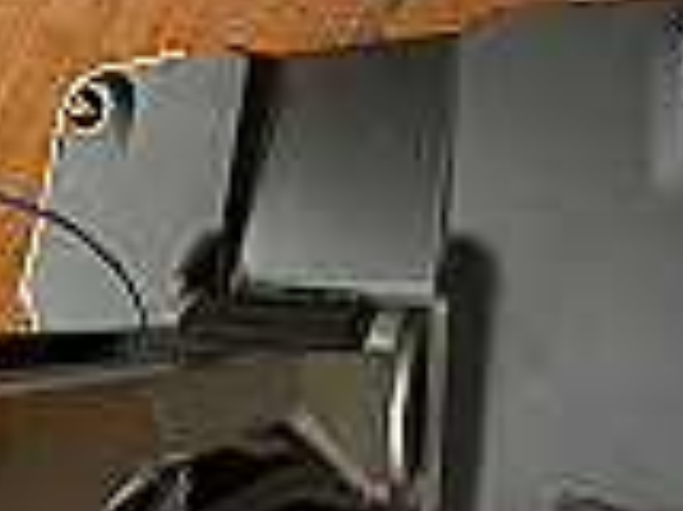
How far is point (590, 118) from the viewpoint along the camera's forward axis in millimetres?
416

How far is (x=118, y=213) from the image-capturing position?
1.748 feet

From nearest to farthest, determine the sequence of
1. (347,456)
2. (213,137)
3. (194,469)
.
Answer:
(194,469), (347,456), (213,137)

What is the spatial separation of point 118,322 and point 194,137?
184 mm

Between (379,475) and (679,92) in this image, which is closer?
(379,475)

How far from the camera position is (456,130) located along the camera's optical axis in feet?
1.447

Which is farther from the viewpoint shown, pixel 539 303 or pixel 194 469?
pixel 539 303

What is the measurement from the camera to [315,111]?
526mm

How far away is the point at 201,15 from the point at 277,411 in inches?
30.21

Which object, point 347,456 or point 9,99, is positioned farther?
point 9,99

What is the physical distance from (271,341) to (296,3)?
2.008 ft

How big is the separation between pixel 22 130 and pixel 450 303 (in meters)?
0.892

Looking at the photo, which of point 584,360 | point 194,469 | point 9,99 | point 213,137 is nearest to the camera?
point 194,469

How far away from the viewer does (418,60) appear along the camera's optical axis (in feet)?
1.659

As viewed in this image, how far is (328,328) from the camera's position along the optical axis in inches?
13.68

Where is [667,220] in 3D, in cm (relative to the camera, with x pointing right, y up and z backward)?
(20.6, 2.2, -39.3)

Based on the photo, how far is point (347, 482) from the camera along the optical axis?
31.8cm

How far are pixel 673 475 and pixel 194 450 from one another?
1.034 feet

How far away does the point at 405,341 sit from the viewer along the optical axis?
34.8cm

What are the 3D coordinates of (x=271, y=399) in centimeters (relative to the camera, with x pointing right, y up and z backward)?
(-3.0, -6.2, -24.6)

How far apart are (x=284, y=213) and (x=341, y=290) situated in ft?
0.297

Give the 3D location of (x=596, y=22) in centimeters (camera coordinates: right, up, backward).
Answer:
(17.8, 16.5, -42.9)

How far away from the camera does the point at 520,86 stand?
435 millimetres
